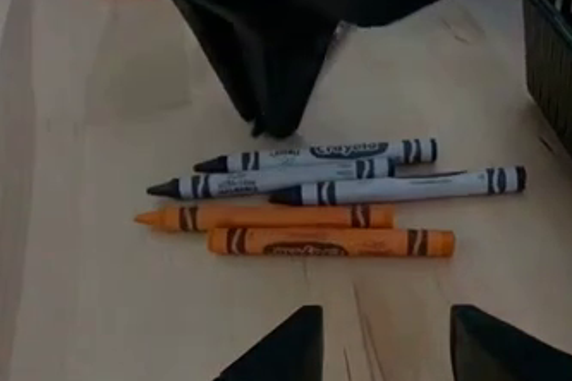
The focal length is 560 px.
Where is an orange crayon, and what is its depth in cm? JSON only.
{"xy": [237, 241], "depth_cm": 19.0}
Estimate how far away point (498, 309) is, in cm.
17.4
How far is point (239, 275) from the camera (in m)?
0.19
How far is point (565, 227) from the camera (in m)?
0.19
